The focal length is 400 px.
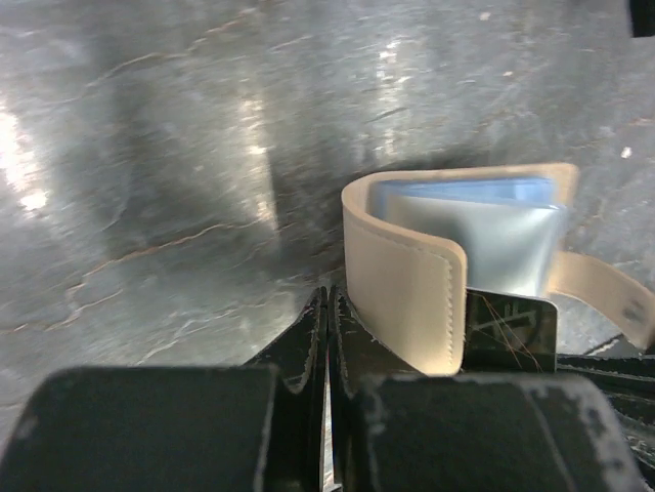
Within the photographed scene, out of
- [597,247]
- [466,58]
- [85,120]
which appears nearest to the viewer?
[85,120]

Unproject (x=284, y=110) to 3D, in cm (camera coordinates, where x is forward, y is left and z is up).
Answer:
(12.6, 1.6, 4.3)

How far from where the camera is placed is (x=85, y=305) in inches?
4.71

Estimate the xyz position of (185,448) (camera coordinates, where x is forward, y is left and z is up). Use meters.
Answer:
(0.030, 0.011, -0.015)

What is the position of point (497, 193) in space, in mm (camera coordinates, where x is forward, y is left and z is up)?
(147, -61, 20)

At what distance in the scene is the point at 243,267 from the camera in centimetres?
13.9

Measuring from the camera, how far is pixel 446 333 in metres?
0.107

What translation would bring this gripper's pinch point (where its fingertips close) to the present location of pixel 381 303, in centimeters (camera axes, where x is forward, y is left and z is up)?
(-3.1, -1.6, 0.3)

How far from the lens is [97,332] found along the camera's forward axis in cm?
12.4

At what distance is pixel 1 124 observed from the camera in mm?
96

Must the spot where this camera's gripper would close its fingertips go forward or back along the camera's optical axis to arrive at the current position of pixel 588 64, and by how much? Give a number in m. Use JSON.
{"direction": "forward", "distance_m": 0.033}

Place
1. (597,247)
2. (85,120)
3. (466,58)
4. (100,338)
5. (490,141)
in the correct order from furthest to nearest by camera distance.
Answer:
(597,247)
(490,141)
(466,58)
(100,338)
(85,120)

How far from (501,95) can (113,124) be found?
0.474 ft

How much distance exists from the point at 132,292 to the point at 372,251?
76 millimetres

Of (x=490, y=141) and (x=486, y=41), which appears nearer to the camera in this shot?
(x=486, y=41)

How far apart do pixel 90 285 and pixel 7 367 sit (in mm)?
33

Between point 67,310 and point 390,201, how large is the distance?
0.109 metres

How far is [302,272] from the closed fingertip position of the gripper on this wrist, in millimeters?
14

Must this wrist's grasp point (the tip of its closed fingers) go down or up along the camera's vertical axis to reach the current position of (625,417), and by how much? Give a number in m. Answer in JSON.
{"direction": "down", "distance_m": 0.021}

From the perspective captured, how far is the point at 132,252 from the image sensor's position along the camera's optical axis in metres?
0.120

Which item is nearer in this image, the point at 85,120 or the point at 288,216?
the point at 85,120

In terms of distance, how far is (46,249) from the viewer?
0.359 feet

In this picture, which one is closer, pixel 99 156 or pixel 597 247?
pixel 99 156

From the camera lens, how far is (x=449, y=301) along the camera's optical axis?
4.08 inches

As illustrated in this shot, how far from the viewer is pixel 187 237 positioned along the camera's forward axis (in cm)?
12.6

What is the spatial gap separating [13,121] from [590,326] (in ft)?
1.090

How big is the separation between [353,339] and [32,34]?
0.340ft
